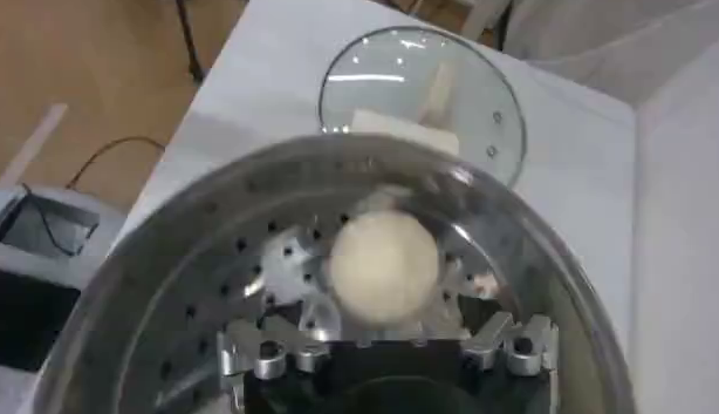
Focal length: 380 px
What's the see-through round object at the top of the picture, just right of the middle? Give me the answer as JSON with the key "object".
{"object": "glass lid"}
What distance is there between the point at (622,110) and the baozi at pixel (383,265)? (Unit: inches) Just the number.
21.5
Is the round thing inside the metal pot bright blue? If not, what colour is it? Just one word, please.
Cream
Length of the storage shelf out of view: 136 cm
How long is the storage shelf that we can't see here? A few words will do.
136 cm long
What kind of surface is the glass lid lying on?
A white tabletop
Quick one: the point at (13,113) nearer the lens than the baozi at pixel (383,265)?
No.
